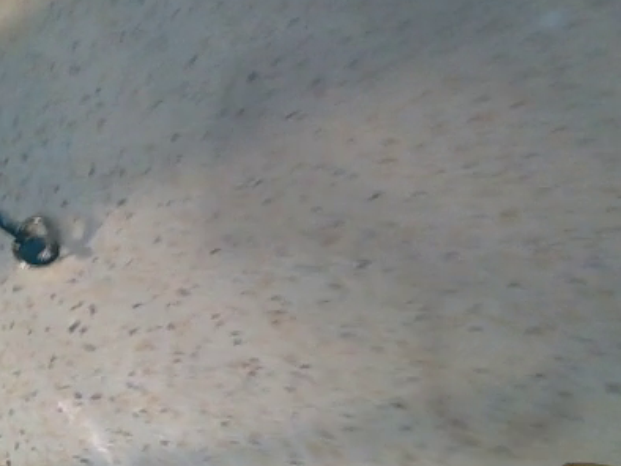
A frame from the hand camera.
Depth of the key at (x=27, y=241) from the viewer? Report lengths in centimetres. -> 25.1cm.
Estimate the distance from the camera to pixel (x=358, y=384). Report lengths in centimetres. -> 21.7cm.
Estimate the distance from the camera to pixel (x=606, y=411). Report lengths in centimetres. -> 20.4cm.
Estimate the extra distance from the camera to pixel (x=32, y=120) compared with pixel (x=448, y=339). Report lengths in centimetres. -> 4.9cm.
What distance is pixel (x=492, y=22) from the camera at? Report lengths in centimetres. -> 24.7cm.
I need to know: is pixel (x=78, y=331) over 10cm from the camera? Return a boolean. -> True
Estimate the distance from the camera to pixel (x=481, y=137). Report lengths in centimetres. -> 23.6cm.
